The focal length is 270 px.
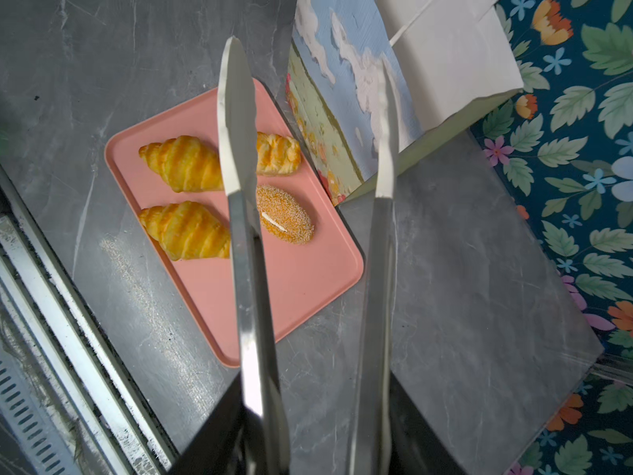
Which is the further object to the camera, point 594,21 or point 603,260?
point 603,260

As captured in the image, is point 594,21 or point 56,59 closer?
point 594,21

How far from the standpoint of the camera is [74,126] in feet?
1.31

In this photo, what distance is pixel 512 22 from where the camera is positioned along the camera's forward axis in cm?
41.2

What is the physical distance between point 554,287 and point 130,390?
76.5cm

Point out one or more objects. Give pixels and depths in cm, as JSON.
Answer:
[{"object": "tray", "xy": [306, 279], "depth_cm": 44.2}, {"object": "bag", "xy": [347, 82], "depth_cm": 26.8}]

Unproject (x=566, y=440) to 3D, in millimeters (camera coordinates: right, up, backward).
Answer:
(476, -364, -524)

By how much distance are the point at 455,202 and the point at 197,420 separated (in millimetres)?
555

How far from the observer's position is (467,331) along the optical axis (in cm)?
49.4

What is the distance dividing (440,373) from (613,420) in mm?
345

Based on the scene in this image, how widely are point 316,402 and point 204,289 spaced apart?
0.24 metres

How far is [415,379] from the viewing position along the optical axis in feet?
1.53

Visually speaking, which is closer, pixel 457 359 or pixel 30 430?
pixel 30 430

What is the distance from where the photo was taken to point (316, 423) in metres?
0.43

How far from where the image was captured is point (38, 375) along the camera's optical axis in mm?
358

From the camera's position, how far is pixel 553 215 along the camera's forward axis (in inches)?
20.38

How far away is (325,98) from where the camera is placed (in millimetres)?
325

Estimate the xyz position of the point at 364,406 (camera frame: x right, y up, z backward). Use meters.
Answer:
(0.011, -0.037, -0.064)
